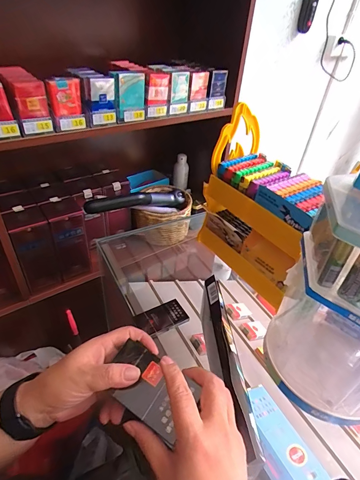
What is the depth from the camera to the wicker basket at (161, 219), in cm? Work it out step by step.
Opposite edges: (162, 186), (162, 246)
Physical span across the line of sight ≈ 21.6 cm
Span in pixels = 246 − 186 = 60 px
Focal length ≈ 300 px
Depth = focal length × physical span / span in pixels = 300 × 21.6 / 60 = 108.0 cm
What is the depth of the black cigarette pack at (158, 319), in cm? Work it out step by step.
Opposite edges: (137, 327), (182, 308)
Physical span across the line of sight ≈ 9.8 cm
Span in pixels = √((182 − 137)² + (327 − 308)²) = 49 px
Depth = focal length × physical span / span in pixels = 300 × 9.8 / 49 = 60.0 cm
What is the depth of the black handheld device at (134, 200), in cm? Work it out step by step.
Opposite edges: (83, 204), (185, 198)
Physical span across the line of sight ≈ 32.6 cm
Span in pixels = √((185 − 83)² + (204 − 198)²) = 102 px
Depth = focal length × physical span / span in pixels = 300 × 32.6 / 102 = 95.9 cm
